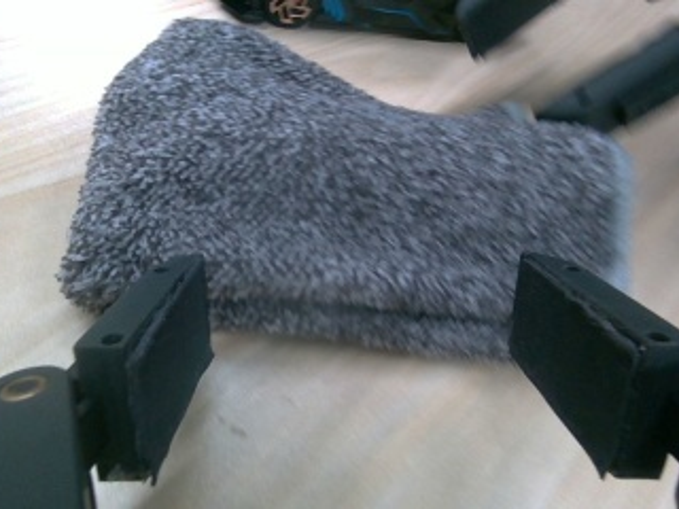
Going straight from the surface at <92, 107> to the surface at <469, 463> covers 0.158 m.
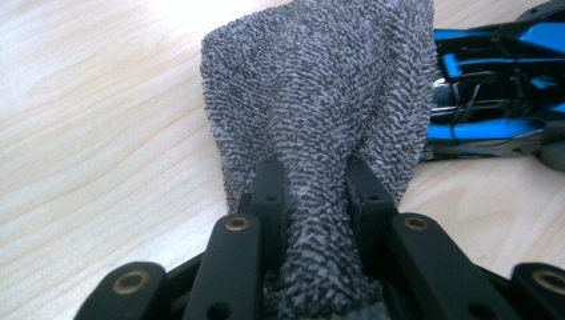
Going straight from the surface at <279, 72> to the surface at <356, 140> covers 0.035 m.
